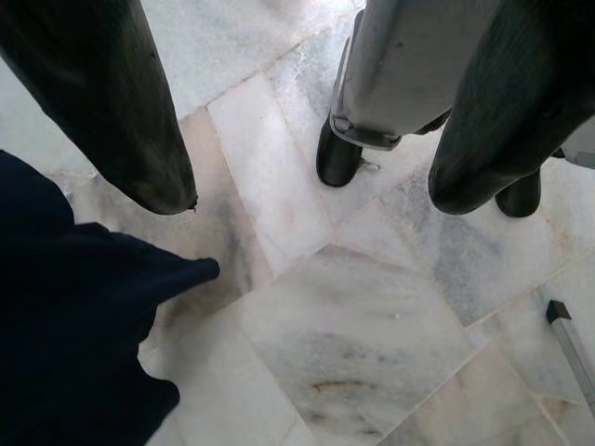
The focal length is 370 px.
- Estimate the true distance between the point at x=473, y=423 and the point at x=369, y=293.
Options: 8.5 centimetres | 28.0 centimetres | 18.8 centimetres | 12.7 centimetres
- 28.0 centimetres
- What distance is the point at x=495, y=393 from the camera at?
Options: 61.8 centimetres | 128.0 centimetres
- 61.8 centimetres
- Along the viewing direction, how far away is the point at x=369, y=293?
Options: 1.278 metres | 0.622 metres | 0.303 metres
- 0.622 metres
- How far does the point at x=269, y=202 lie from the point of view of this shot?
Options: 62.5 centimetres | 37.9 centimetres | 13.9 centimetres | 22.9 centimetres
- 62.5 centimetres
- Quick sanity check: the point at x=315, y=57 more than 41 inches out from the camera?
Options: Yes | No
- No
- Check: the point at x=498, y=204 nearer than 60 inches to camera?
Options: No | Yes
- Yes
